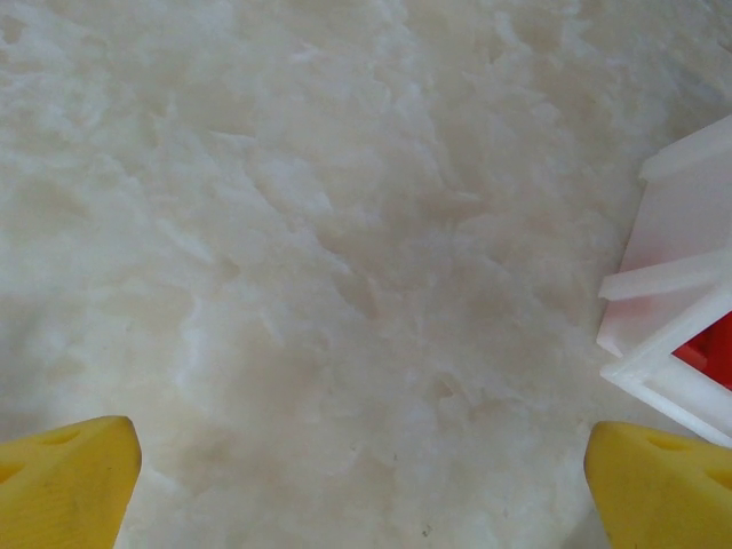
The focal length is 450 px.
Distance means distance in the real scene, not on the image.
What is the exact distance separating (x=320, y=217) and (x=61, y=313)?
4.86 inches

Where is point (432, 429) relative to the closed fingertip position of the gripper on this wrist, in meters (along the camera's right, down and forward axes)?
(0.036, 0.041, 0.131)

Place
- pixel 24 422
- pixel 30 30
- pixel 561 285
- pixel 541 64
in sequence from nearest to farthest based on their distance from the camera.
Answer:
pixel 24 422 < pixel 30 30 < pixel 561 285 < pixel 541 64

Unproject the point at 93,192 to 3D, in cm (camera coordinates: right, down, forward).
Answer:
(-12.0, -3.9, 20.2)

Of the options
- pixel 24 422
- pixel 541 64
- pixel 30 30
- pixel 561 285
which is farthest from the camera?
pixel 541 64

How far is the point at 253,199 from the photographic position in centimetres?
22.2

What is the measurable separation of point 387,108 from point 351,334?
0.128 m

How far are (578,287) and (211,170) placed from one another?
0.705ft

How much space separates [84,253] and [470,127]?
214mm

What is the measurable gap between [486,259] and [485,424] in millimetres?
89

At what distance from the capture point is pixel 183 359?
0.654ft

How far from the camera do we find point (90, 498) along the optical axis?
0.079 metres

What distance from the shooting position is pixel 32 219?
19.3 centimetres

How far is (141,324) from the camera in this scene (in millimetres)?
197

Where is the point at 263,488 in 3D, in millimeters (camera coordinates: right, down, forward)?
(-42, 93, 198)

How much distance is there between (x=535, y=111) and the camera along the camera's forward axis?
0.281 metres

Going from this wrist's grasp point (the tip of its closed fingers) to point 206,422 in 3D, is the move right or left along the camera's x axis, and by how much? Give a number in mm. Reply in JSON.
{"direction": "left", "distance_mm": 68}

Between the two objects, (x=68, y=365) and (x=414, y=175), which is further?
(x=414, y=175)

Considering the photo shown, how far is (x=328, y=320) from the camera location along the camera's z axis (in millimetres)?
221

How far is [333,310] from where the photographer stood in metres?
0.222

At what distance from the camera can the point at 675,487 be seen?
0.070 m

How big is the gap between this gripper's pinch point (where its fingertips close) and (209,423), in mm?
127

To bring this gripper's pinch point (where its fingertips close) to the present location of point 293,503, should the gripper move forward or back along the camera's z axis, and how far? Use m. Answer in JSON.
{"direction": "forward", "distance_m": 0.107}

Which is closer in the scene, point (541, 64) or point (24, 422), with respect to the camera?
point (24, 422)

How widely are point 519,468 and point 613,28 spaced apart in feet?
0.995

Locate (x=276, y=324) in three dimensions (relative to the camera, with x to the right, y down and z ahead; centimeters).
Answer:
(-3.9, 2.2, 21.3)

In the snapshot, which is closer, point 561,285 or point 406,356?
point 406,356
